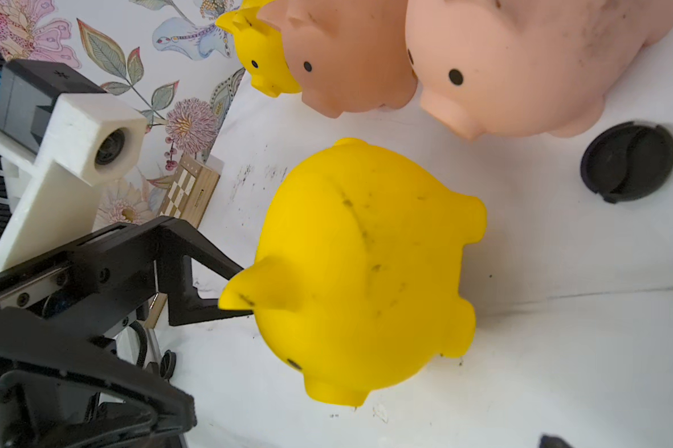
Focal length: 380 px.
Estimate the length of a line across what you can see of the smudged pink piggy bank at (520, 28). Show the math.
Real size ≈ 12.3 cm
Endpoints: (406, 28), (670, 28)
Size in pixels = 670 - 406 = 264 px
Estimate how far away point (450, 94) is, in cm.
18.0
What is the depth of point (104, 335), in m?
0.21
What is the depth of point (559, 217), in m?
0.19
